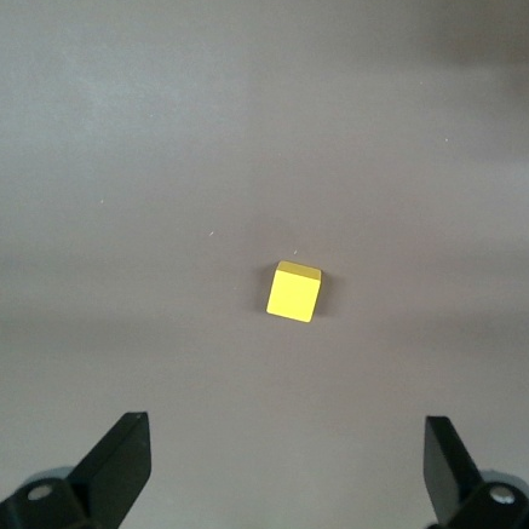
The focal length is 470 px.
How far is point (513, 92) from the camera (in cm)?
50.5
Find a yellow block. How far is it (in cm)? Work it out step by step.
Pixel: (297, 282)
Edges: (287, 318), (301, 265)
Apparent size = sqrt((301 - 287)^2 + (318 - 265)^2) = 55 px
Real size ≈ 6.0 cm
Distance from the camera = focal length * real size / apparent size = 470 * 6.0 / 55 = 51.3 cm
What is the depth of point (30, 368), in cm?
58.3
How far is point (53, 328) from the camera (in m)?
0.572
